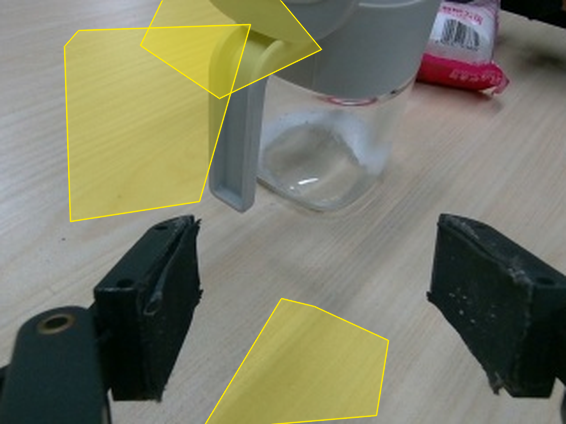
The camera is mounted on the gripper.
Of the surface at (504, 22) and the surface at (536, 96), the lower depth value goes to the surface at (536, 96).
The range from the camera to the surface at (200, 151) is 229 mm.
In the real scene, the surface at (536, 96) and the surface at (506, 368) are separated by 325 mm, point to point.
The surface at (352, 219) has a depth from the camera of 198 mm.
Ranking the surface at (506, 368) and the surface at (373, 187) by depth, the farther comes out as the surface at (373, 187).
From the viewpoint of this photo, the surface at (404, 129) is 264 mm away.
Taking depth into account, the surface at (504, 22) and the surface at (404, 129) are 313 mm apart.
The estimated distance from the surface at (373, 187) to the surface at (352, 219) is 31 mm.
